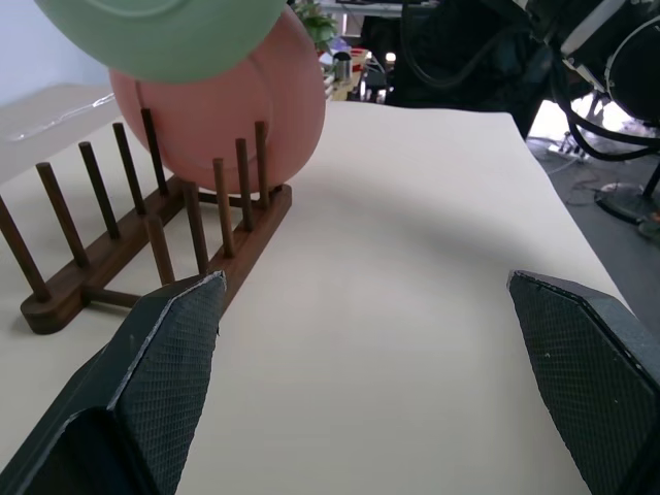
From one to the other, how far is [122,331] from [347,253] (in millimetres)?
284

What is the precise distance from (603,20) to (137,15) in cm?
28.9

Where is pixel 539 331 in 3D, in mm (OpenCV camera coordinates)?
(46, 18, 88)

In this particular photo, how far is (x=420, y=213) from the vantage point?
401mm

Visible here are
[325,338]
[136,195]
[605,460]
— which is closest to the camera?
[605,460]

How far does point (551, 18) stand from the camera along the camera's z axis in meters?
0.281

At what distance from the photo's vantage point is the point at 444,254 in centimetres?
34.9

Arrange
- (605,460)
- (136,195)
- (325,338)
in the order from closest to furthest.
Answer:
(605,460) < (325,338) < (136,195)

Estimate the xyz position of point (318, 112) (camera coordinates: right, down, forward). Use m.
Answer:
(-0.010, -0.113, 0.335)

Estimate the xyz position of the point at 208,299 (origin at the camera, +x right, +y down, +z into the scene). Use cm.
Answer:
(-2.7, 1.1, 9.0)

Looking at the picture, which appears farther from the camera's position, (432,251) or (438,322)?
(432,251)

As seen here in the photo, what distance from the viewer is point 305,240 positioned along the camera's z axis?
1.184 feet

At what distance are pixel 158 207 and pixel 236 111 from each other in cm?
11.5

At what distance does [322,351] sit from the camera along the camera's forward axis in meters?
0.260

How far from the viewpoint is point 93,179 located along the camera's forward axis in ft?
0.957

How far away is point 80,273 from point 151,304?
0.844 feet

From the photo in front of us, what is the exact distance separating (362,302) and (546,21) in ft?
0.786

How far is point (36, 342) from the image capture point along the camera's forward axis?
257 mm

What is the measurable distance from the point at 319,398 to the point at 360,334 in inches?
2.22

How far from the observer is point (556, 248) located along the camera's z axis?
365 millimetres

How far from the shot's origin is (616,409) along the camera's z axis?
0.065 m

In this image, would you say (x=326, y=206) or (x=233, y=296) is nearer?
(x=233, y=296)

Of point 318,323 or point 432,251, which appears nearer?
point 318,323
